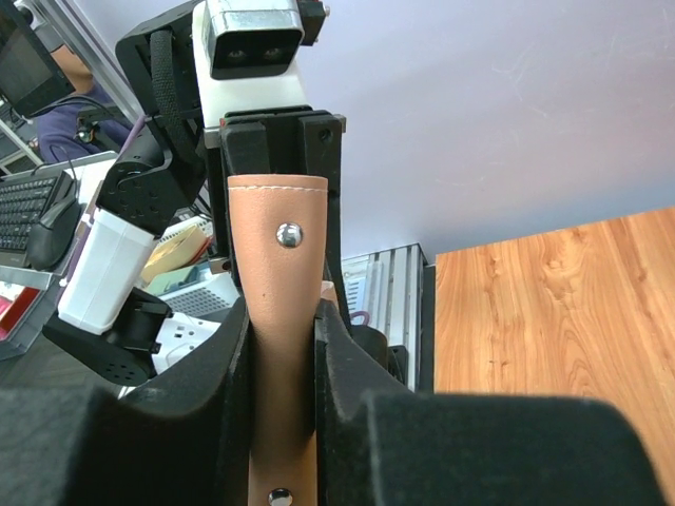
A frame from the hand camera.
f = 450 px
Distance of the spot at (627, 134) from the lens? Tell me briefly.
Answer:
Depth: 602 millimetres.
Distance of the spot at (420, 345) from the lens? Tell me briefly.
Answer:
Depth: 649 millimetres.
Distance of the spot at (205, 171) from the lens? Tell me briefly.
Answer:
Depth: 333 millimetres.
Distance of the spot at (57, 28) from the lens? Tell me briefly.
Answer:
Depth: 579 millimetres.
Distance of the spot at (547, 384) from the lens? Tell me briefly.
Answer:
Depth: 530 millimetres.
